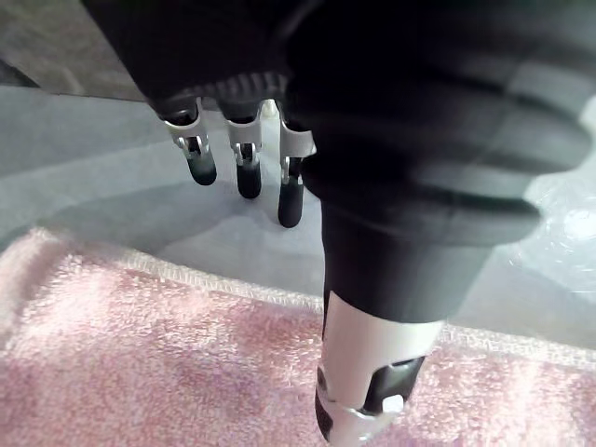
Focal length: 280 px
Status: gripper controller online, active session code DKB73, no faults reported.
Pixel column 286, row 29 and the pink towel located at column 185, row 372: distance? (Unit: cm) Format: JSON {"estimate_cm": 15.4}
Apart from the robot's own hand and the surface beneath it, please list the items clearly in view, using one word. Towel
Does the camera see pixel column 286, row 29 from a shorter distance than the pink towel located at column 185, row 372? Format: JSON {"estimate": true}
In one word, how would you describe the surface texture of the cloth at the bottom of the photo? Fluffy
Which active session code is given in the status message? The active session code is DKB73.
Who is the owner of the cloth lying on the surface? The photo does not show who owns the cloth, so I cannot tell.
